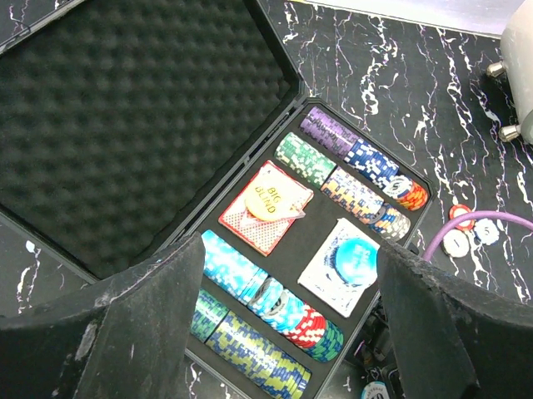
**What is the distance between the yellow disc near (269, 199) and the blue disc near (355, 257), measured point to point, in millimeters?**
The distance is about 109 millimeters.

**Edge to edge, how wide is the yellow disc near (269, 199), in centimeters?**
5.1 centimeters or so.

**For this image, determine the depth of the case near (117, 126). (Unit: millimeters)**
The case near (117, 126) sits about 337 millimeters away.

